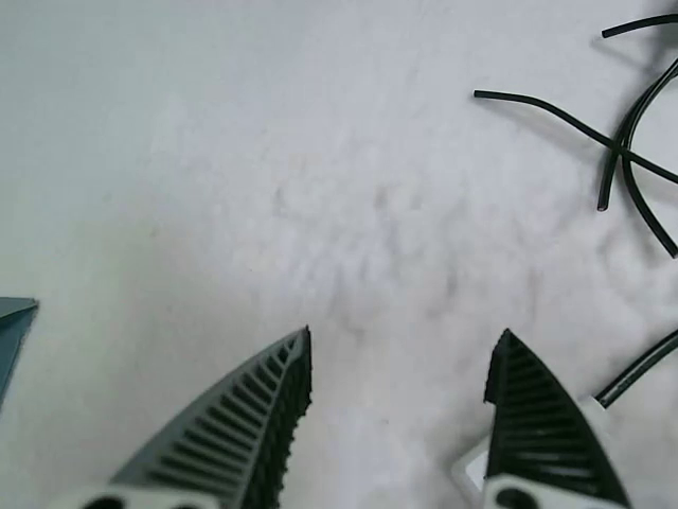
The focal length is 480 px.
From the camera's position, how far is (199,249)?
0.744 ft

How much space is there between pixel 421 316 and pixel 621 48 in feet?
0.587

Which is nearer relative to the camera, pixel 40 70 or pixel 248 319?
pixel 248 319

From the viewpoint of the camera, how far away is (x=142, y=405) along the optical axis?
0.198 metres

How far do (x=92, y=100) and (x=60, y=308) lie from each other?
5.07 inches

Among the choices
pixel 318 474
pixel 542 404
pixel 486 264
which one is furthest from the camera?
pixel 486 264

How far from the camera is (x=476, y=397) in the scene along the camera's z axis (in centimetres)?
18.3

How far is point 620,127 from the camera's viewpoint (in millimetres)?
225

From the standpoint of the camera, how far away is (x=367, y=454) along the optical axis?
0.587ft

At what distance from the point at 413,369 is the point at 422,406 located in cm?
1.4

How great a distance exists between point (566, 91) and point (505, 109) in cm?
3.1

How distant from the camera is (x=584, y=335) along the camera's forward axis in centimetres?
18.7

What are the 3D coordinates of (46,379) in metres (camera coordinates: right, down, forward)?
(-0.127, 0.054, 0.208)

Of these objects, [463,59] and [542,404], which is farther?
[463,59]

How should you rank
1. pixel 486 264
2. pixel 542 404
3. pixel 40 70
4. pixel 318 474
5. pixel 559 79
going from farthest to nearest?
pixel 40 70, pixel 559 79, pixel 486 264, pixel 318 474, pixel 542 404

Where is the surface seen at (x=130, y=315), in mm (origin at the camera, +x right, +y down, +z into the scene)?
(-94, 28, 216)

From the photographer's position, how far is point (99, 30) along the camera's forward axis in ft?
1.007

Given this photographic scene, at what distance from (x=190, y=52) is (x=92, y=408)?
0.671ft

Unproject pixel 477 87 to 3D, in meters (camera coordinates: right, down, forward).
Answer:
(0.071, -0.086, 0.247)

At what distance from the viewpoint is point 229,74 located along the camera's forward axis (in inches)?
10.81

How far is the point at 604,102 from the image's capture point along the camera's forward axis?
23.3cm

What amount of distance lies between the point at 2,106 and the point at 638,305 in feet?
1.158

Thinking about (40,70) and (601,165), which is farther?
(40,70)
